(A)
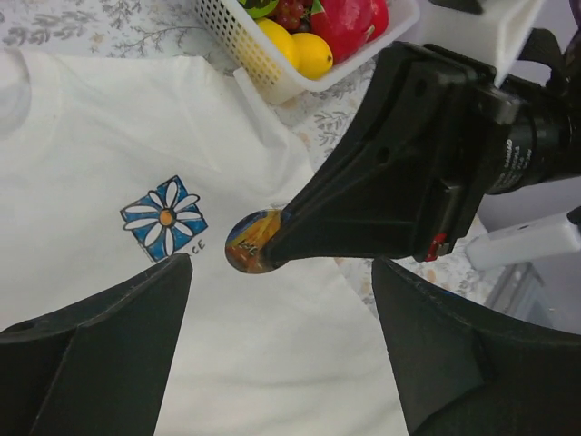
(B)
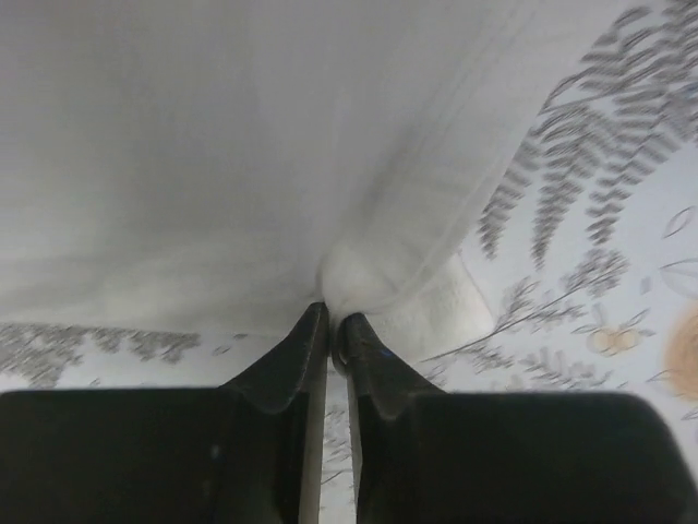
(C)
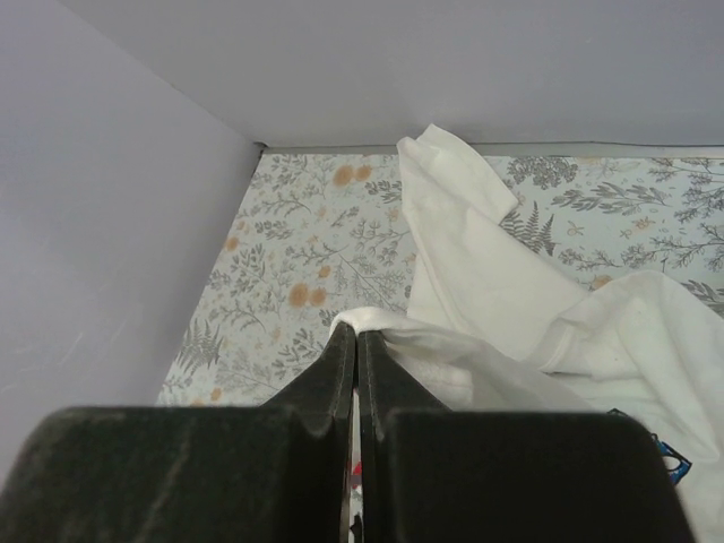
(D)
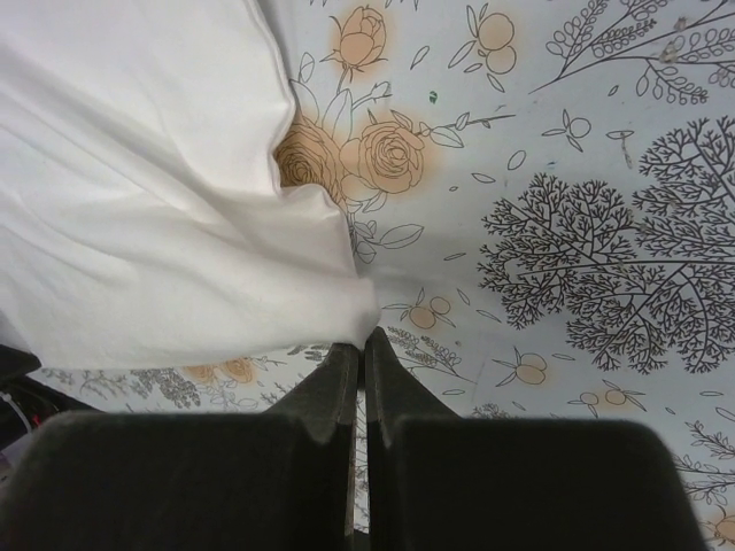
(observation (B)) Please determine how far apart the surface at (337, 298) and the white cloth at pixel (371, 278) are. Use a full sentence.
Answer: The vector from the surface at (337, 298) to the white cloth at pixel (371, 278) has a length of 1.4 centimetres.
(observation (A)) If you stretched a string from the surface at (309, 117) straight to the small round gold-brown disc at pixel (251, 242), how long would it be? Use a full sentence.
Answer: Measured in 3D, the distance from the surface at (309, 117) to the small round gold-brown disc at pixel (251, 242) is 39.4 centimetres.
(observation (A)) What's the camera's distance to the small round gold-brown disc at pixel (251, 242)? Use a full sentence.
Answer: The distance from the camera to the small round gold-brown disc at pixel (251, 242) is 19.2 centimetres.
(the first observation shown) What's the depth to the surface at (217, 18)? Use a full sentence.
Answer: Looking through the camera, the surface at (217, 18) is about 45.0 centimetres away.
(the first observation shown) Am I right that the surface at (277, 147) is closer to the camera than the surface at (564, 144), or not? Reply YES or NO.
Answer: NO
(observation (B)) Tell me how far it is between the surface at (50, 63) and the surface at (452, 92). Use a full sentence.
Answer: The Euclidean distance from the surface at (50, 63) to the surface at (452, 92) measures 12.2 centimetres.
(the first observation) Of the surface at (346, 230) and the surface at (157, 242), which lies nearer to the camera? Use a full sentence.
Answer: In the depth comparison of the surface at (346, 230) and the surface at (157, 242), the closer one is the surface at (346, 230).
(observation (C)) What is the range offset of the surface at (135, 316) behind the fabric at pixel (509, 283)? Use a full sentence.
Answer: Measured from the camera, the surface at (135, 316) sits behind the fabric at pixel (509, 283) by 30.6 centimetres.
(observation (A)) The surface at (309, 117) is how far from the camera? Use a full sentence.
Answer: Looking through the camera, the surface at (309, 117) is about 54.3 centimetres away.
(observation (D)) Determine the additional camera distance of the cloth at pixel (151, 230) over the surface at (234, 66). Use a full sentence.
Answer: The depth of the cloth at pixel (151, 230) exceeds that of the surface at (234, 66) by 6.6 centimetres.
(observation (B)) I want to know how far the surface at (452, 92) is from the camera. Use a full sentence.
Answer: The surface at (452, 92) is at a depth of 13.4 centimetres.
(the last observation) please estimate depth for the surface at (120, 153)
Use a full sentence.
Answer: Looking through the camera, the surface at (120, 153) is about 22.3 centimetres away.
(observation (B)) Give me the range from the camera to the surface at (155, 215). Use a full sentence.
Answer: The distance from the camera to the surface at (155, 215) comes out to 14.1 centimetres.
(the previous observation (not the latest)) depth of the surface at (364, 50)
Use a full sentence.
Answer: The camera is separated from the surface at (364, 50) by 50.5 centimetres.
